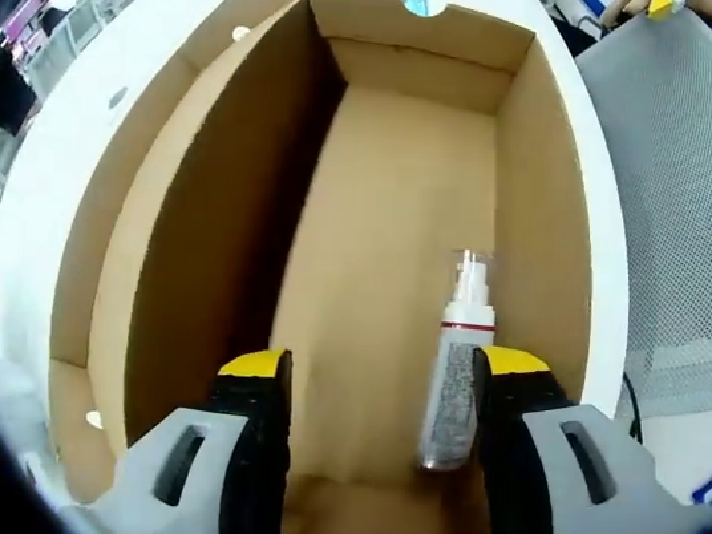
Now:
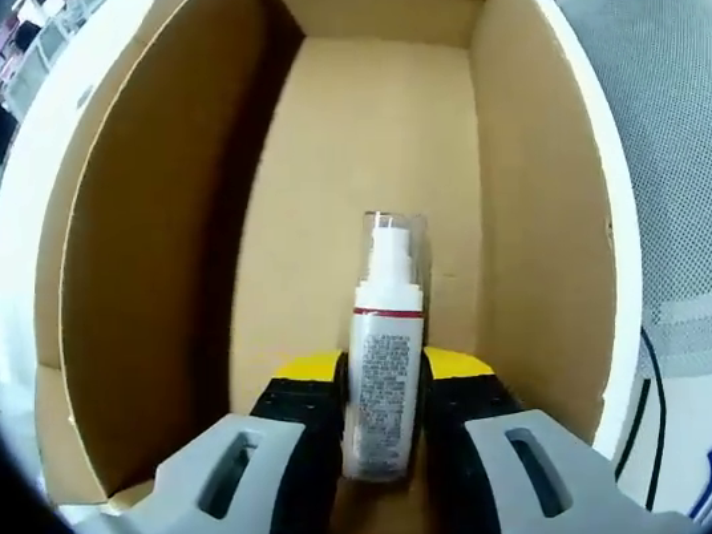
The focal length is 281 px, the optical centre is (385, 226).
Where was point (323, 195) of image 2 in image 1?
[362, 237]
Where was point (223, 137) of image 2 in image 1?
[277, 173]
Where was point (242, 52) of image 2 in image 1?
[298, 95]
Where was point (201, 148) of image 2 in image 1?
[259, 181]
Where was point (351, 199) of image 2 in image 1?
[386, 244]
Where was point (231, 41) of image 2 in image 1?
[291, 85]
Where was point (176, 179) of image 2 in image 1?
[237, 208]
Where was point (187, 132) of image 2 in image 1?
[250, 166]
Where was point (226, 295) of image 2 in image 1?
[267, 314]
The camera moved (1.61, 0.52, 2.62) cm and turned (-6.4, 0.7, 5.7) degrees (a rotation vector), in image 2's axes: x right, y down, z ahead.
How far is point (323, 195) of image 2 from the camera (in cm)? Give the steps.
Match in image 1: (362, 237)
Lens distortion: small
With the camera's turn undone = (362, 237) rotated by (6.4, -0.7, -5.7) degrees = (358, 208)
Parallax in x = 358 − 323 = 35 px
Pixels from centre = 358 − 385 = -27 px
Depth = (focal length × move right − pixels from centre × move ahead) / parallax = (281 × 1.61 − (-27) × 2.62) / 35 = (452.41 − (-70.74)) / 35 = 523.15 / 35 = 14.9 cm
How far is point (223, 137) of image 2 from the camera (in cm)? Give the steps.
Match in image 1: (277, 173)
Lens distortion: too large to triangulate
Depth by eye ≈ 12.8 cm
